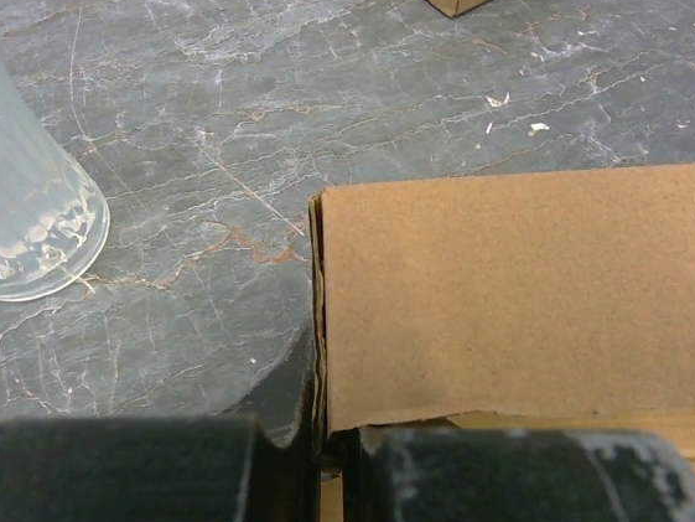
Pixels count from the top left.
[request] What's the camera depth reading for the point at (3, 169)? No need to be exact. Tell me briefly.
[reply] Estimated at 152 mm.
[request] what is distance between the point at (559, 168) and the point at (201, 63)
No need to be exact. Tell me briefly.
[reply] Best guess: 192 mm.
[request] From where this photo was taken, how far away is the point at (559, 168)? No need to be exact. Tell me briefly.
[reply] Somewhere near 217 mm.
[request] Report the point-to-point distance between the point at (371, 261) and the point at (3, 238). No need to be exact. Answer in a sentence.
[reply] They're about 147 mm apart.
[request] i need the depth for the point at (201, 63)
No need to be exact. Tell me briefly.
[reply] 264 mm, roughly.
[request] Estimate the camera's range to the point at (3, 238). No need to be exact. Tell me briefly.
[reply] Roughly 166 mm from the viewpoint.
